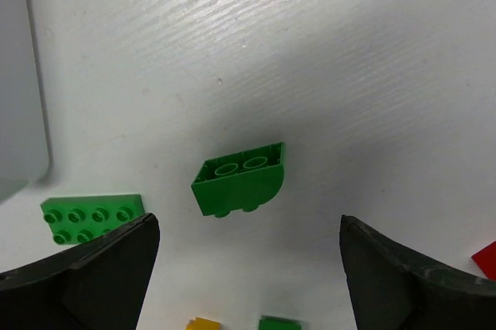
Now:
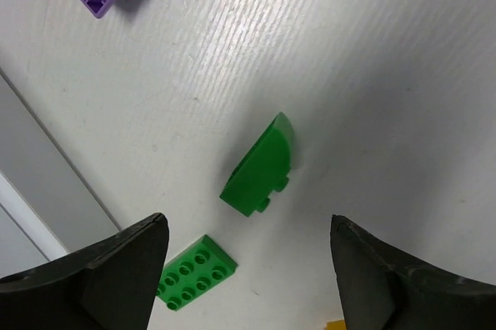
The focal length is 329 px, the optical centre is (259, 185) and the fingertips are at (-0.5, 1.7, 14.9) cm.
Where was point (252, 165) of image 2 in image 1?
[240, 181]
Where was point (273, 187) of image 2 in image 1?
[243, 207]
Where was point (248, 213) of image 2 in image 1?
[206, 213]
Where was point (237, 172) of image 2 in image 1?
[221, 177]
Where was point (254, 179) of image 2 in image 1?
[233, 193]
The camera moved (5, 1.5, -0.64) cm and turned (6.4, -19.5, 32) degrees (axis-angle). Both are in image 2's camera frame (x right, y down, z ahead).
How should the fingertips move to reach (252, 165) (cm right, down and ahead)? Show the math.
Match in image 1: (240, 181)
Lens distortion: small
Without the rotation = (240, 181) rotated by (-6.4, 19.5, -32) degrees = (360, 196)
Disparity in x = 360 - 252 = 108 px
Pixels from centre = 360 - 259 = 101 px
Depth = (focal length * move right - pixels from centre * move ahead) / disparity = (329 * 5 - 101 * (-0.64)) / 108 = (1645 - (-64.64)) / 108 = 1709.64 / 108 = 15.8 cm
Right of the camera = (x - centre x) * depth / focal length = (252 - 259) * 15.8 / 329 = -0.3 cm
Down from the camera = (y - centre y) * depth / focal length = (165 - 185) * 15.8 / 329 = -1.0 cm
Offset = (right, down, depth) - fingertips = (-0.3, -1.0, 15.8) - (-0.5, 1.7, 14.9) = (0.2, -2.7, 0.9) cm
Would the fingertips close on that exact spot? no
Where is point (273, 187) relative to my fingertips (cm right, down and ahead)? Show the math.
Match in image 1: (243, 207)
Lens distortion: small
Without the rotation = (243, 207) rotated by (-6.4, 19.5, -32) degrees = (378, 218)
Disparity in x = 378 - 273 = 105 px
Pixels from centre = 378 - 259 = 119 px
Depth = (focal length * move right - pixels from centre * move ahead) / disparity = (329 * 5 - 119 * (-0.64)) / 105 = (1645 - (-76.16)) / 105 = 1721.16 / 105 = 16.4 cm
Right of the camera = (x - centre x) * depth / focal length = (273 - 259) * 16.4 / 329 = 0.7 cm
Down from the camera = (y - centre y) * depth / focal length = (187 - 185) * 16.4 / 329 = 0.1 cm
Offset = (right, down, depth) - fingertips = (0.7, 0.1, 16.4) - (-0.5, 1.7, 14.9) = (1.2, -1.6, 1.5) cm
Would the fingertips close on that exact spot? no
